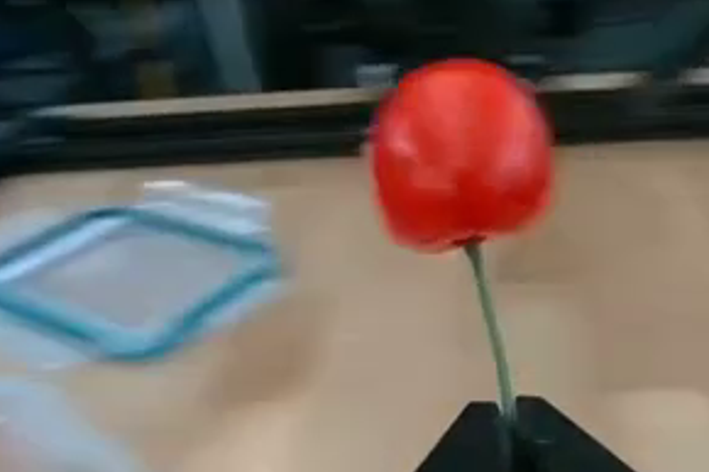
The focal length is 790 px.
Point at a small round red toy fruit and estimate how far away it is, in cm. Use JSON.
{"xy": [458, 135], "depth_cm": 9.3}
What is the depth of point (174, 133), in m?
0.652
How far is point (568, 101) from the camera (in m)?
0.624
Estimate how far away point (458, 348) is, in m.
0.395
